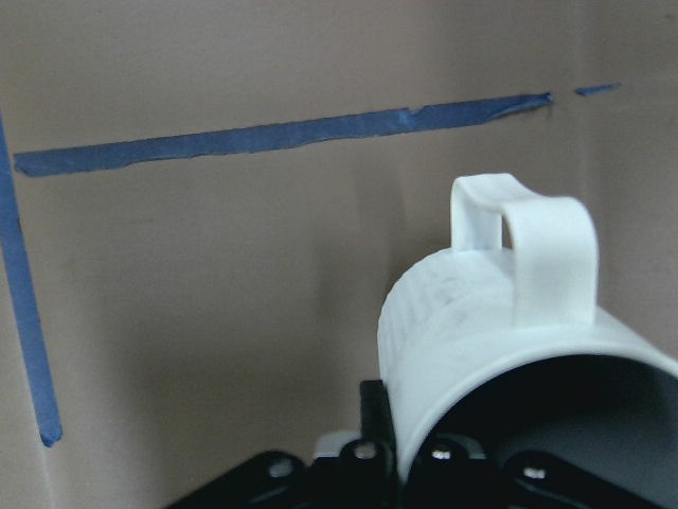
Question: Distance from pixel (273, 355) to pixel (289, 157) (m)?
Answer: About 0.09 m, straight-line.

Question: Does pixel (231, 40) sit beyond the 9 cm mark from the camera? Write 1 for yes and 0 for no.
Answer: 1

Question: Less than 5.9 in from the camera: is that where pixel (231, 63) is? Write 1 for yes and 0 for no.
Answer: 0

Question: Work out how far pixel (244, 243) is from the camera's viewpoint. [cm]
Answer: 21 cm from the camera.

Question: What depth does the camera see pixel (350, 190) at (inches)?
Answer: It's 8 in away.

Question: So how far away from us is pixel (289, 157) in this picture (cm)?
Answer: Roughly 21 cm.

